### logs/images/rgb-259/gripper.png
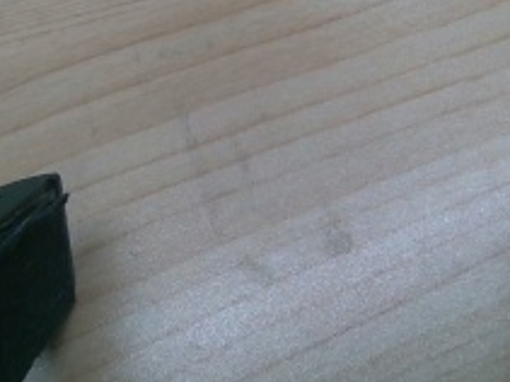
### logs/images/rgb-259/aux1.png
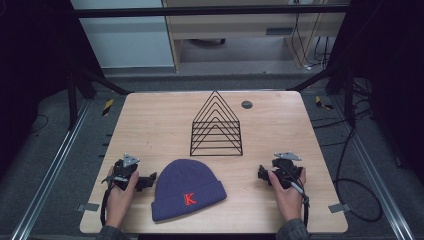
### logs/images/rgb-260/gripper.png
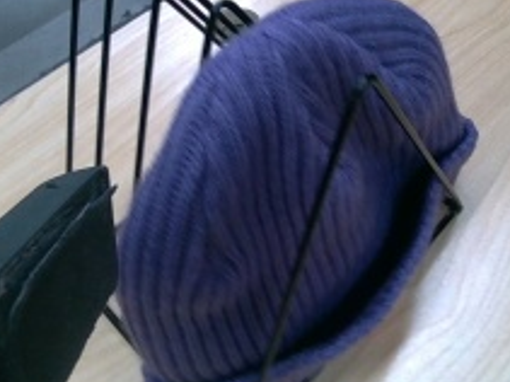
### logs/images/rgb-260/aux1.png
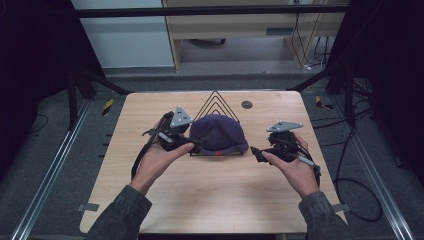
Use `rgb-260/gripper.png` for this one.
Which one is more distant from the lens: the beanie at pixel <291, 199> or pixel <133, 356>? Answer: Pixel <133, 356> is more distant.
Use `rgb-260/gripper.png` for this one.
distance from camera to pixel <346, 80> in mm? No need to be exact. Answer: I'd say 172 millimetres.
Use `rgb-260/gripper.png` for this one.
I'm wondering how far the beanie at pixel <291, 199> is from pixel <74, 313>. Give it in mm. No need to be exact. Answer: About 103 millimetres, straight-line.
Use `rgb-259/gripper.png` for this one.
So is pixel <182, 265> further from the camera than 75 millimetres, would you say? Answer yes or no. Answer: yes
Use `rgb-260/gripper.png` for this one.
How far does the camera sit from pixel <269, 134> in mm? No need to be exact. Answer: Approximately 161 millimetres.
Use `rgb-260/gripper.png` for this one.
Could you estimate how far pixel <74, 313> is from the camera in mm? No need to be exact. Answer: The depth is 83 millimetres.
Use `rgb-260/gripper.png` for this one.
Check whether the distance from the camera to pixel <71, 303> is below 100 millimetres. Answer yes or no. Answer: yes
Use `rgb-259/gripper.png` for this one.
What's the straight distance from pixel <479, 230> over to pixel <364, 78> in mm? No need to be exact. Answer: approx 41 millimetres
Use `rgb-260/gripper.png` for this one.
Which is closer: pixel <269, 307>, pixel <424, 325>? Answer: pixel <269, 307>
